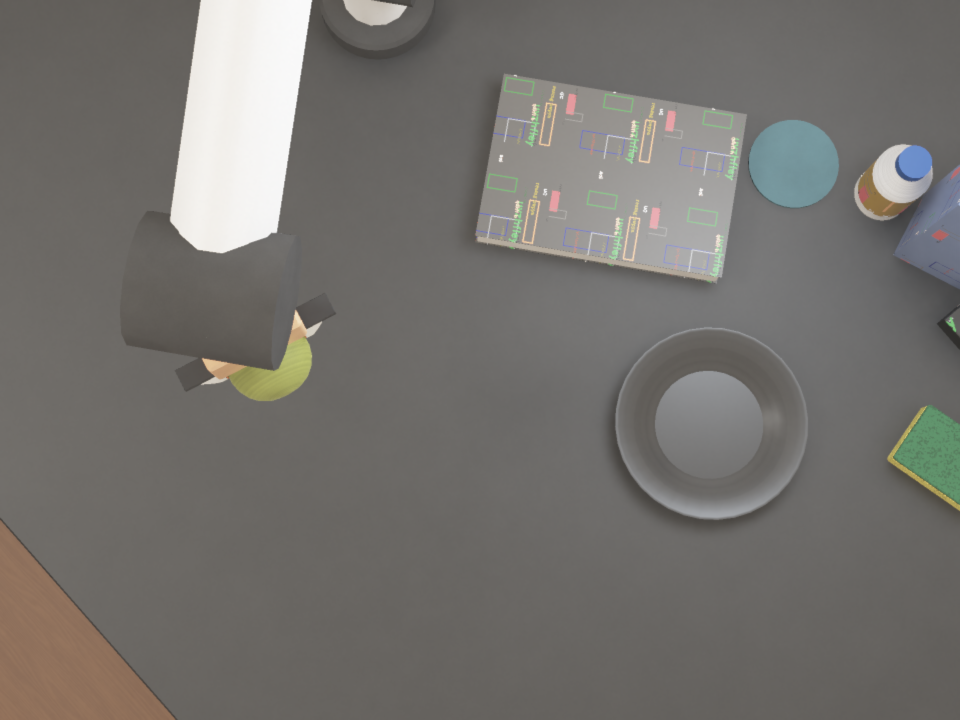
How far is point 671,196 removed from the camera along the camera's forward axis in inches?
58.95

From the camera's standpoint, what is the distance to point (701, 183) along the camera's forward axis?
149.9 cm

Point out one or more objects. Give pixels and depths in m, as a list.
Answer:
- coaster (793, 164): 1.530 m
- book (611, 178): 1.500 m

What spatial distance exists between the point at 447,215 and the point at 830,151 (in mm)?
377

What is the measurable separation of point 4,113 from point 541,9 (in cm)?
53.6

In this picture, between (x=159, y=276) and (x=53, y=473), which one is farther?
(x=53, y=473)

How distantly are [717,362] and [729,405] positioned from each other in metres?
0.04

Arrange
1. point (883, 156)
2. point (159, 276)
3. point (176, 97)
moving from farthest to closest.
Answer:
point (176, 97) > point (883, 156) > point (159, 276)

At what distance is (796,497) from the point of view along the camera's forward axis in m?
1.49

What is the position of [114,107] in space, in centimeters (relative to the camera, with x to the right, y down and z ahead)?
(-35.7, -24.7, 154.0)

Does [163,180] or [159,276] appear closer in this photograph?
[159,276]

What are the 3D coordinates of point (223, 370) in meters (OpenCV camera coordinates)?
(-0.185, 0.008, 1.137)

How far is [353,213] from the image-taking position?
5.009 feet

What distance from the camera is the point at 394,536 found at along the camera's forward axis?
148.5 centimetres

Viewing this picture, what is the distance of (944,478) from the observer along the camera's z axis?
146.6 centimetres

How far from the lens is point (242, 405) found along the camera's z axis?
150.1 centimetres

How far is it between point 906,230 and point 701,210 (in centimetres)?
20.3

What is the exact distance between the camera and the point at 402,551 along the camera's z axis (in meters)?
1.48
